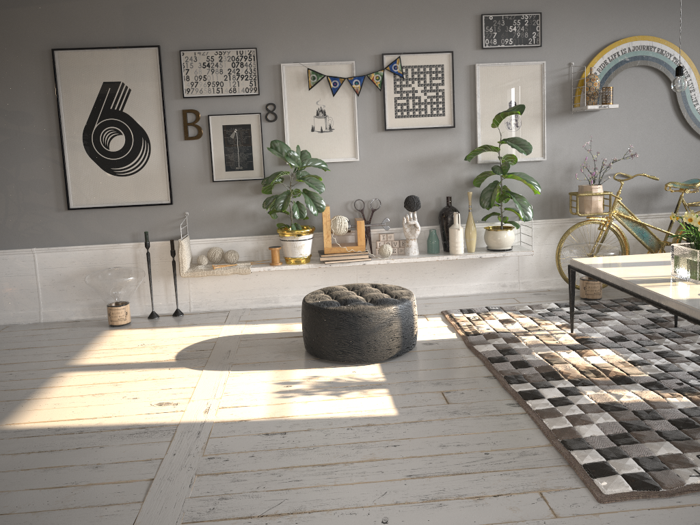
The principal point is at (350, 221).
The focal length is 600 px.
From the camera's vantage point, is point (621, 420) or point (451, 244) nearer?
point (621, 420)

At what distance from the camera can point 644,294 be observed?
2.99 m

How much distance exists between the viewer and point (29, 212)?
476cm

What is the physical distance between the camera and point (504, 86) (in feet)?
16.1

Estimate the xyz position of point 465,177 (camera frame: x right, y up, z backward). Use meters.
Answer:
(0.96, 0.36, -5.00)

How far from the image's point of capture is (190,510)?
2163mm

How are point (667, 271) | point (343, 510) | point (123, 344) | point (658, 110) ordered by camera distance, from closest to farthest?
point (343, 510) → point (667, 271) → point (123, 344) → point (658, 110)

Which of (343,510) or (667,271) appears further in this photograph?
(667,271)

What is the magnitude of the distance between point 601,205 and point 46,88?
176 inches

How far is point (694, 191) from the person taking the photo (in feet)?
16.2

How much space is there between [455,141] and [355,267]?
4.33 feet

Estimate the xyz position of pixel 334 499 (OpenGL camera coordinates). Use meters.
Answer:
(-0.06, -1.01, -2.19)

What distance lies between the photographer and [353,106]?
191 inches

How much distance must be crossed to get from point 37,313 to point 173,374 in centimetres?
197

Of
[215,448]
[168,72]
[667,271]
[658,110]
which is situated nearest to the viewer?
[215,448]

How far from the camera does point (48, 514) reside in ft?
7.16

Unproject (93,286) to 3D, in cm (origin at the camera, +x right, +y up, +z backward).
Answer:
(-188, -48, -444)

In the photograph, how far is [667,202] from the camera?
5165 millimetres

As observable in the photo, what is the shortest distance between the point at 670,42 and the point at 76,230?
5.05 meters

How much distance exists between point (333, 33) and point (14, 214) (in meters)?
2.89

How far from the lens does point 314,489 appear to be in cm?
226

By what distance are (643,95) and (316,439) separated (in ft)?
13.3

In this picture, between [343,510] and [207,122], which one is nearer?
[343,510]
